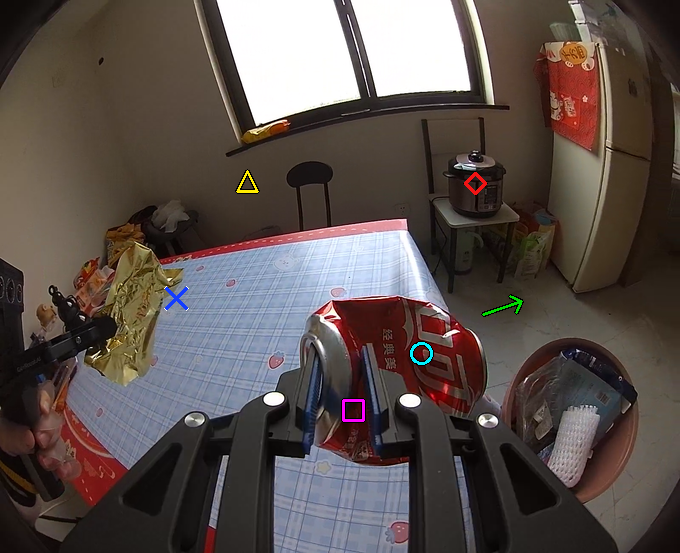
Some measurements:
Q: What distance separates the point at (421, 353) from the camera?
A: 11.8 cm.
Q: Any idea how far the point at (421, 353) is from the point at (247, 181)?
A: 145.0 cm.
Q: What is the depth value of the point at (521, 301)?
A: 115.0 cm.
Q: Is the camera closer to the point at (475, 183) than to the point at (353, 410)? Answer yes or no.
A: No.
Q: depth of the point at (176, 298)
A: 58.2 cm.
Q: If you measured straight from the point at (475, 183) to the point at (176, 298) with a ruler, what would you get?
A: 115.9 cm.
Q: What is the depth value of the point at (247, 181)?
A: 131.9 cm.
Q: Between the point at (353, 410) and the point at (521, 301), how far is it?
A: 143.8 cm.
